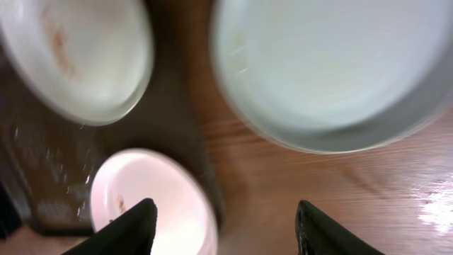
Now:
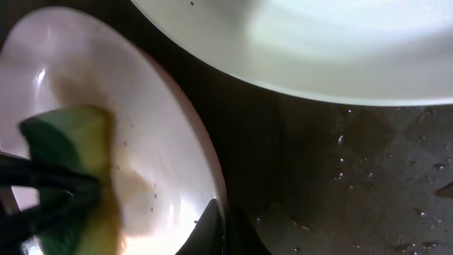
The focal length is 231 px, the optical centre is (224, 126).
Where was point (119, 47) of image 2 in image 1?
[55, 108]
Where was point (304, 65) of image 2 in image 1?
[107, 118]
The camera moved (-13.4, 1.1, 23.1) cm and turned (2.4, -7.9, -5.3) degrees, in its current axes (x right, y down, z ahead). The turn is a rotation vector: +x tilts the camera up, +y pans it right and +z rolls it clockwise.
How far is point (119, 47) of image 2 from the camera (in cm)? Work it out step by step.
In image 1: (55, 108)
Lens distortion: small
With the camera's turn undone = (55, 108) rotated by (-2.4, 7.9, 5.3) degrees = (102, 106)
Parallax in y = 106 − 47 = 59 px
Pixels from centre = 106 − 126 = -20 px
Depth = (focal length × move down − pixels from centre × move ahead) ÷ parallax = (231 × 1.1 − (-20) × 23.1) ÷ 59 = (254.1 − (-462)) ÷ 59 = 716.1 ÷ 59 = 12.1 cm
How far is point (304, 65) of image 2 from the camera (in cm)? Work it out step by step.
In image 1: (107, 118)
Lens distortion: small
With the camera's turn undone = (107, 118) rotated by (-2.4, 7.9, 5.3) degrees = (145, 119)
Parallax in x = 145 − 304 = -159 px
Pixels from centre = 145 − 224 = -79 px
Depth = (focal length × move right − pixels from centre × move ahead) ÷ parallax = (231 × (-13.4) − (-79) × 23.1) ÷ (-159) = (-3095.4 − (-1824.9)) ÷ (-159) = -1270.5 ÷ (-159) = 8.0 cm
